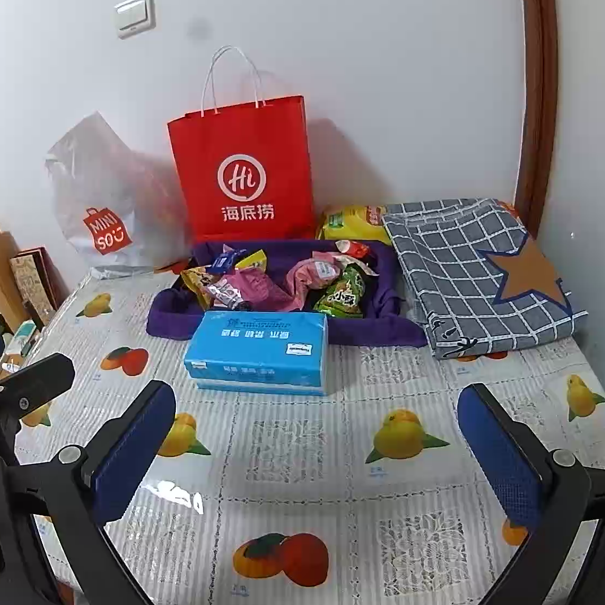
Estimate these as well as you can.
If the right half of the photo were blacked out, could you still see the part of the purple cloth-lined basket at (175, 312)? yes
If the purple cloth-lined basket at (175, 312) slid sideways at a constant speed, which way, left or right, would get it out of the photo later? right
